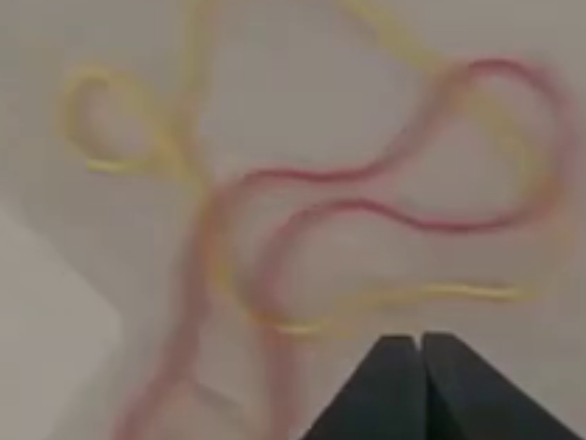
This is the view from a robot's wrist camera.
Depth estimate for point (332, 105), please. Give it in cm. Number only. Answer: 21.4
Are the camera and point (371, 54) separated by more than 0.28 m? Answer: no
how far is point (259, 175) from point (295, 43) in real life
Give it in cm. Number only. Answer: 3.2
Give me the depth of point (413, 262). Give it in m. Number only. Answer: 0.209
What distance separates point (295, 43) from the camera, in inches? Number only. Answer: 8.5
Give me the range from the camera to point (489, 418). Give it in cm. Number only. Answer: 8.0
